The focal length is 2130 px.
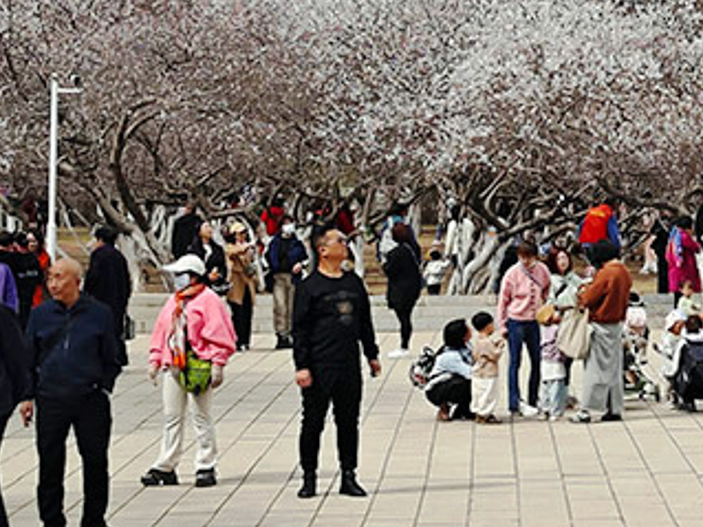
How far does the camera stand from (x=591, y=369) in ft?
62.0

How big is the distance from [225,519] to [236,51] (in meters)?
32.5

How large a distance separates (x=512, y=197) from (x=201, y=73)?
685 cm

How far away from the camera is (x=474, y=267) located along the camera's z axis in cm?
3871

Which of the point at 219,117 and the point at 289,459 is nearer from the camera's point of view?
the point at 289,459

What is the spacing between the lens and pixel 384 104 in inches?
1718

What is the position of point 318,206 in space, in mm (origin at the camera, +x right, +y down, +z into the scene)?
(-602, -1049, 38945)

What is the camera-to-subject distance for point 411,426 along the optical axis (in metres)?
18.7

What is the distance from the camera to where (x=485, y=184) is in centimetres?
4155

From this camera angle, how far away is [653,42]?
4661 cm

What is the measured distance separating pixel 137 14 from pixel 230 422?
28249 millimetres

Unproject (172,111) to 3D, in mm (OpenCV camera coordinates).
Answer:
(-3512, -2998, 42023)

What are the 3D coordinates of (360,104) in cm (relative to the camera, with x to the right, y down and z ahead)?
(18, -334, 4471)

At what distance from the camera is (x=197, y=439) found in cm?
1643

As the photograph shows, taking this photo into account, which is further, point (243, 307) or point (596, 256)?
point (243, 307)

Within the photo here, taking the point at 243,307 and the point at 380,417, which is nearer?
the point at 380,417

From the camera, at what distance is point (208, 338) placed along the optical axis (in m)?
14.2

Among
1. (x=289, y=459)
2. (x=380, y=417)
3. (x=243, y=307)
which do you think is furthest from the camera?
(x=243, y=307)

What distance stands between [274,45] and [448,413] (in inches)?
1074

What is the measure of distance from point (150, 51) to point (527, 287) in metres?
26.1

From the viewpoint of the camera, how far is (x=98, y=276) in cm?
2055

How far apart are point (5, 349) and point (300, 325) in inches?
106

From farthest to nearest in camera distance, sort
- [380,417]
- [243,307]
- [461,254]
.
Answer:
[461,254] → [243,307] → [380,417]
